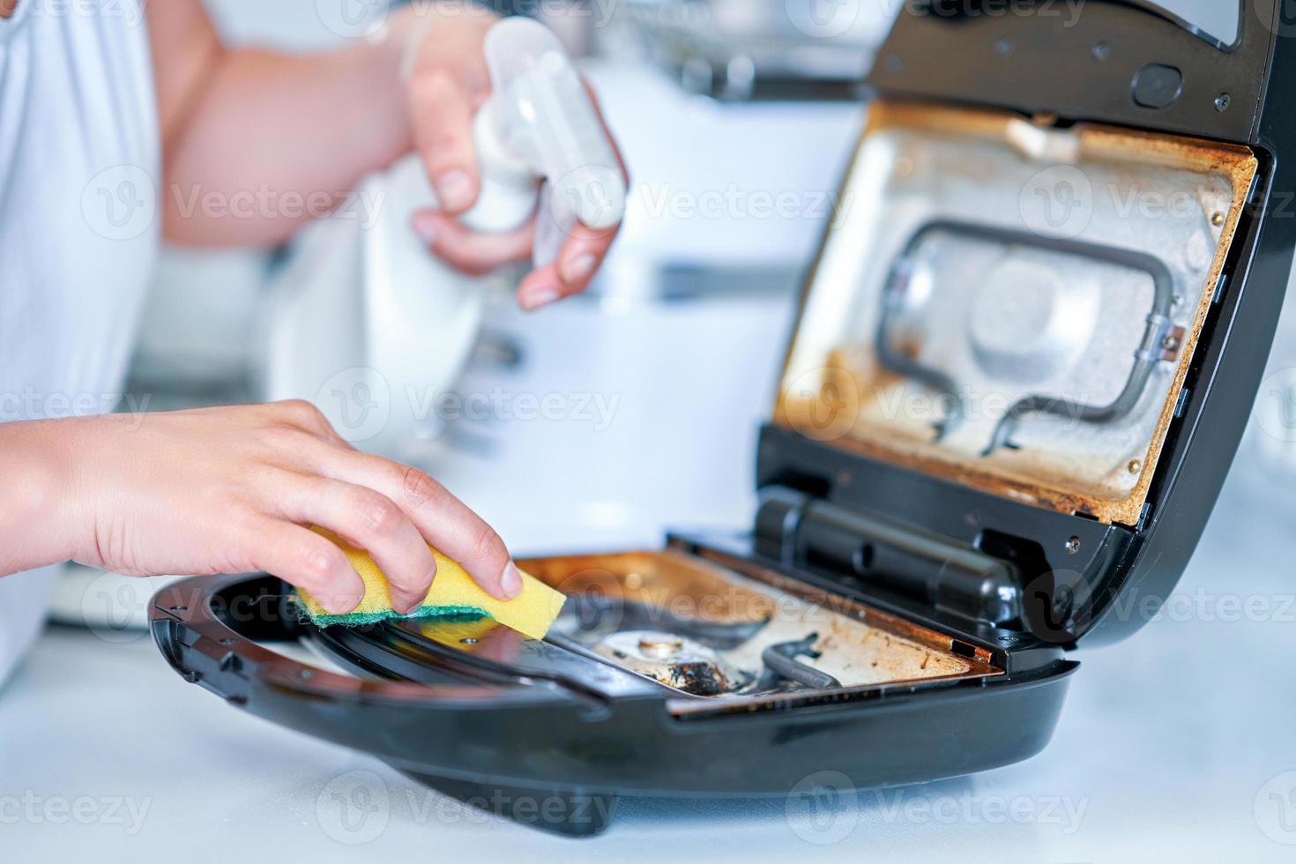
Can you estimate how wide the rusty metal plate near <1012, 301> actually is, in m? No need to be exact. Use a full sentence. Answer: The span of the rusty metal plate near <1012, 301> from edge to edge is 0.19 m.
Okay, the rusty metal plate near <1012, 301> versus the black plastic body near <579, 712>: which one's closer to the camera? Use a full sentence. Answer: Of the rusty metal plate near <1012, 301> and the black plastic body near <579, 712>, the lower depth value goes to the black plastic body.
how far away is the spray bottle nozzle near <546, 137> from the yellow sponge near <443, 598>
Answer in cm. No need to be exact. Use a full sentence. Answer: The yellow sponge near <443, 598> and the spray bottle nozzle near <546, 137> are 18 cm apart.
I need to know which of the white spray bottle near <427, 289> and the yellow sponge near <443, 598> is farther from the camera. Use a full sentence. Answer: Between the yellow sponge near <443, 598> and the white spray bottle near <427, 289>, the one that lies farther from the camera is the white spray bottle.
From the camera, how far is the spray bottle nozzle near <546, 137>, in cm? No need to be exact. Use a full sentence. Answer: The spray bottle nozzle near <546, 137> appears at a camera distance of 69 cm.
